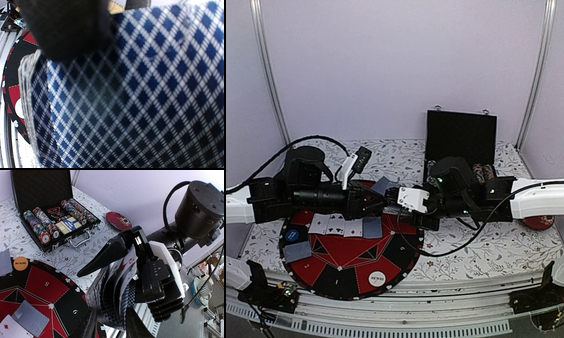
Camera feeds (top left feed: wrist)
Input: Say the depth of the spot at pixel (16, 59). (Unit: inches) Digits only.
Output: 8.9
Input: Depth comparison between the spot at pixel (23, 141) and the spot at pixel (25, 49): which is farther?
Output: spot at pixel (25, 49)
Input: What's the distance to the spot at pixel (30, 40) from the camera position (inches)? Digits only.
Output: 10.3
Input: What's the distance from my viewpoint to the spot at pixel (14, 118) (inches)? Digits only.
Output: 7.2
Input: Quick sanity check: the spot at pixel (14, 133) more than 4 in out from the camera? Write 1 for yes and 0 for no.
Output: 1
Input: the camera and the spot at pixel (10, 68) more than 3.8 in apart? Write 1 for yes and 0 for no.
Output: 1
